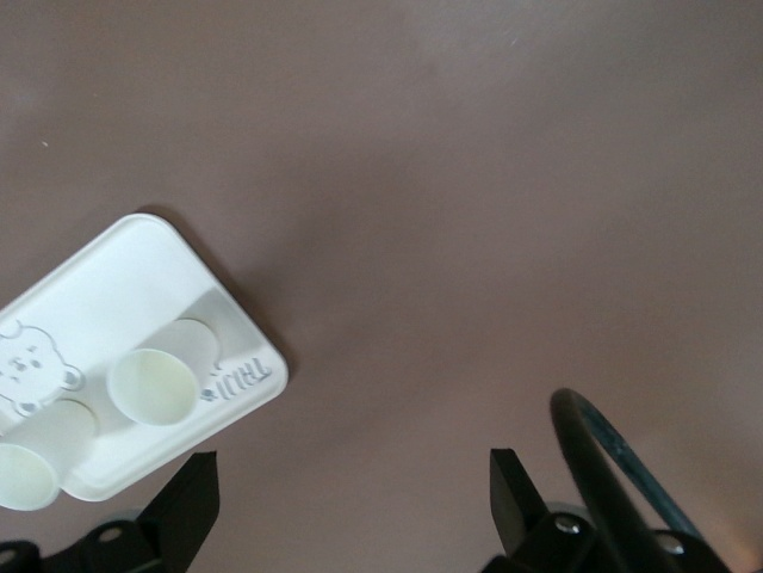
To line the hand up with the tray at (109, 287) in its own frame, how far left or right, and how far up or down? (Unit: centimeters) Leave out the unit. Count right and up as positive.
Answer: -24.8, 2.9
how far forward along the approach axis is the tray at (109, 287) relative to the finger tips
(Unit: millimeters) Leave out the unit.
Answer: 278
